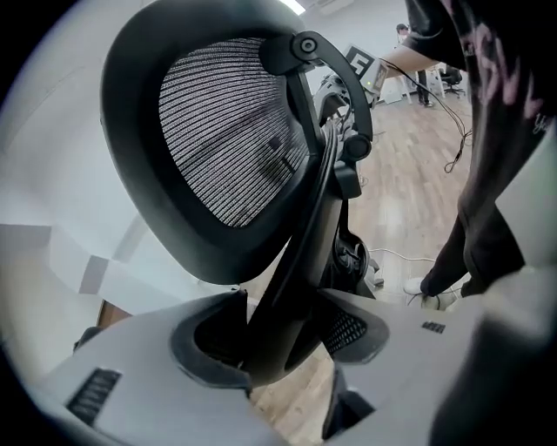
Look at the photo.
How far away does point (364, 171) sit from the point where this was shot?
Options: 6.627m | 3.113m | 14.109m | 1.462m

1.462m

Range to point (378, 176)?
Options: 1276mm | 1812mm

1276mm

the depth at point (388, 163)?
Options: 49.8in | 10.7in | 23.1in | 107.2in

49.8in

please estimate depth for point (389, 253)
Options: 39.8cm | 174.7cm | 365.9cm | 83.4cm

83.4cm

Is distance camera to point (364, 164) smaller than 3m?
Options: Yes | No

Yes

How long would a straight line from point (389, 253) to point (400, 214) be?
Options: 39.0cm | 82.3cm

39.0cm

